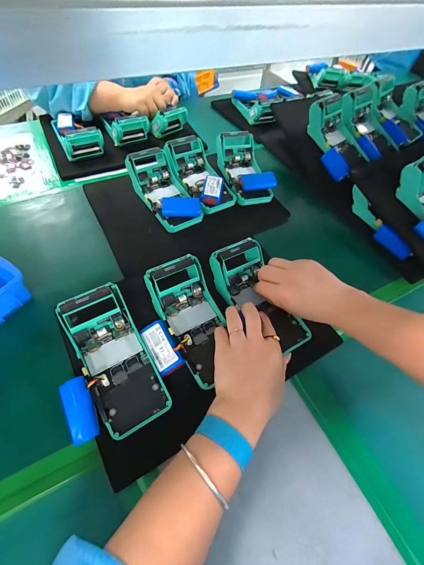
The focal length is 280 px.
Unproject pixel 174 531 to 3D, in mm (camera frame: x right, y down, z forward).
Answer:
(-28, 188, 212)

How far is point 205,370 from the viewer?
1.150ft

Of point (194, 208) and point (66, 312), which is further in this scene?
point (194, 208)

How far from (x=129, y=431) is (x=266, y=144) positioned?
0.704 m

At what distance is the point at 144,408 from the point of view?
32.0 cm

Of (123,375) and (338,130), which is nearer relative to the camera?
(123,375)

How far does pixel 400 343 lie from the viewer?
0.986 feet

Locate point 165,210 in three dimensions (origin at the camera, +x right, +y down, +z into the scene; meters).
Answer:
(-0.081, -0.125, 0.490)

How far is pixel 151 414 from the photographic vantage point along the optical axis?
31.7cm

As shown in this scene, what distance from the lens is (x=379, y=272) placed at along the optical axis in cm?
50.2

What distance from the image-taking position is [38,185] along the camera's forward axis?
1.880ft

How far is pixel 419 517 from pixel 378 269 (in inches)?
13.81

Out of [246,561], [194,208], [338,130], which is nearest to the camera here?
[246,561]

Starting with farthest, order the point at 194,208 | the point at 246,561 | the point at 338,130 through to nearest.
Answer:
the point at 338,130, the point at 194,208, the point at 246,561

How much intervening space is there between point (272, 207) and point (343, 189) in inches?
6.43

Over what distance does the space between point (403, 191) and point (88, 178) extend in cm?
62.5

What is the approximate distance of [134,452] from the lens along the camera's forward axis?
0.306 metres

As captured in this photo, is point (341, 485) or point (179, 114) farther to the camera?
point (179, 114)

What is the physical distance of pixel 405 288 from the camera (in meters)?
0.502

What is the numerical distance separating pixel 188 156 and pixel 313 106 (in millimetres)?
290

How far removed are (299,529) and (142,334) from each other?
0.280 metres

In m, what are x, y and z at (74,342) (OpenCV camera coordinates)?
(-0.165, 0.072, 0.337)

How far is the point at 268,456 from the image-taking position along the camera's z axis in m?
0.338
